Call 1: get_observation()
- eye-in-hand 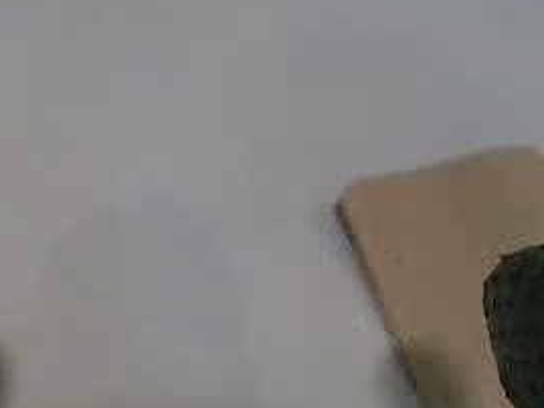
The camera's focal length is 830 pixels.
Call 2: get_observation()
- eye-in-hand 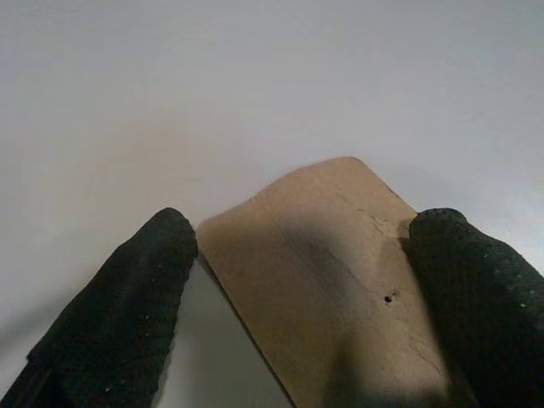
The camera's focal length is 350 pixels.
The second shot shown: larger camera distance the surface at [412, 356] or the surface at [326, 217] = The surface at [326, 217]
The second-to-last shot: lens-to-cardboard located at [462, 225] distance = 6.4 inches
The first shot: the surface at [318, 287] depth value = 5.7 inches
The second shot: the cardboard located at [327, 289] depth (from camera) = 3.6 inches
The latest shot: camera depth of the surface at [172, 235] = 3.4 inches
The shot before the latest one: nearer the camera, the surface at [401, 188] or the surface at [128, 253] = The surface at [128, 253]
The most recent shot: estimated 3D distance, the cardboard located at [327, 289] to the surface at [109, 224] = 2.9 inches
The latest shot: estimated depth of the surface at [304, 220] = 4.0 inches
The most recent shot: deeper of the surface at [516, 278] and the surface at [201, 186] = The surface at [201, 186]
